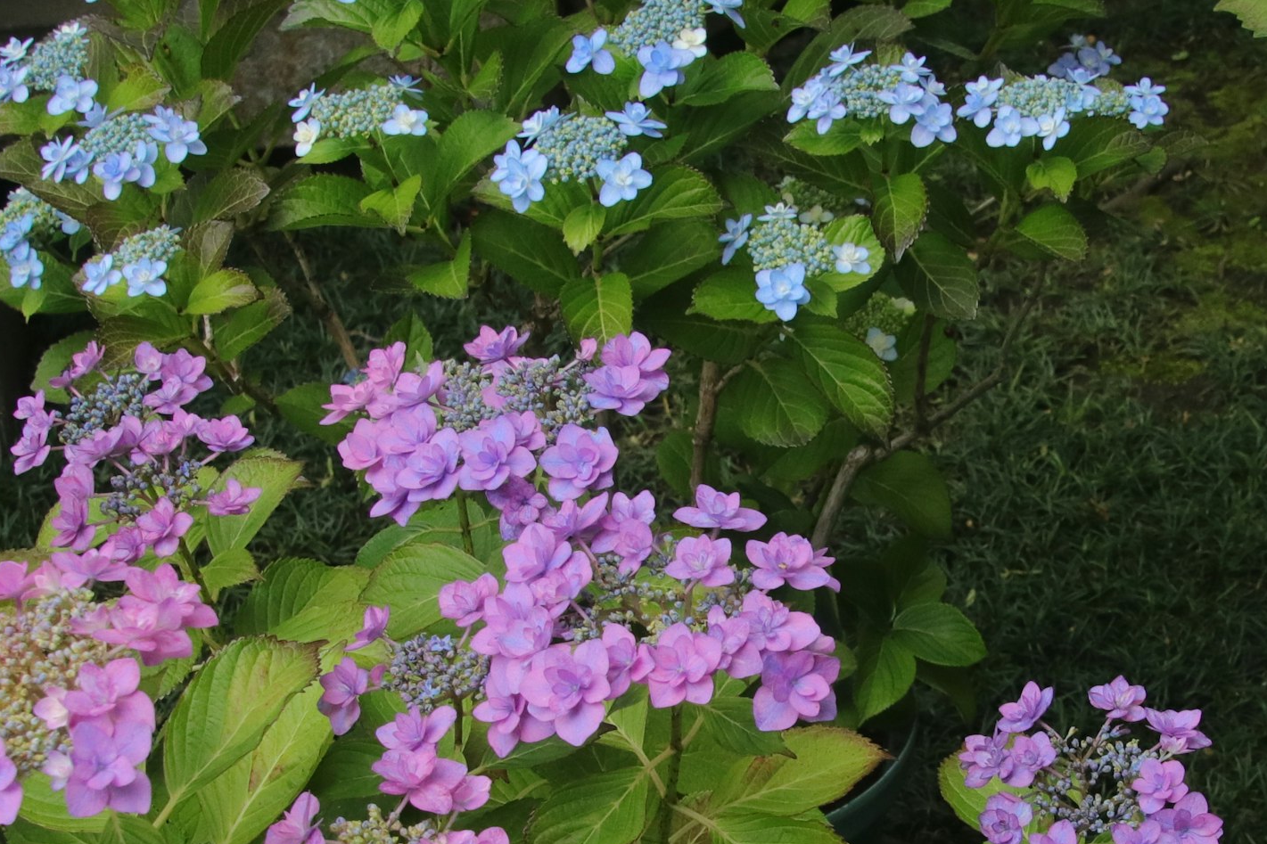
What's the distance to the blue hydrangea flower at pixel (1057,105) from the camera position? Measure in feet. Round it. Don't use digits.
Five feet

